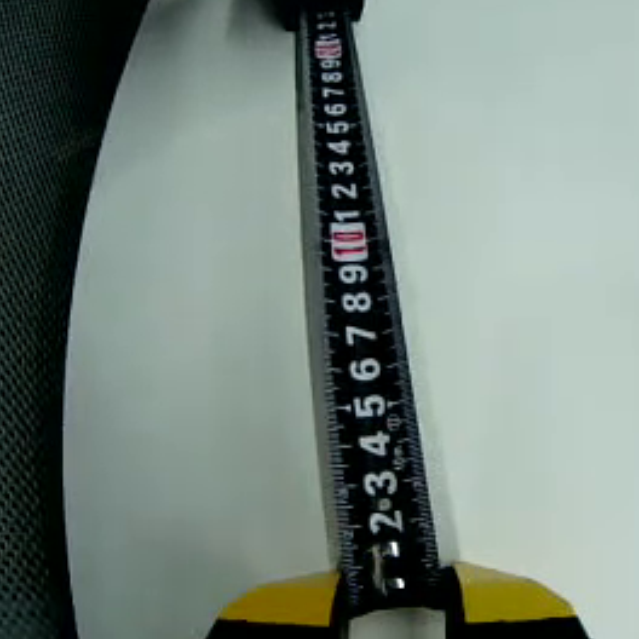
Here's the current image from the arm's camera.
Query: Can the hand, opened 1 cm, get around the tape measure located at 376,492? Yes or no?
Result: No.
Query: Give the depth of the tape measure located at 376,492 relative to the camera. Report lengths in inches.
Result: 4.8 in.
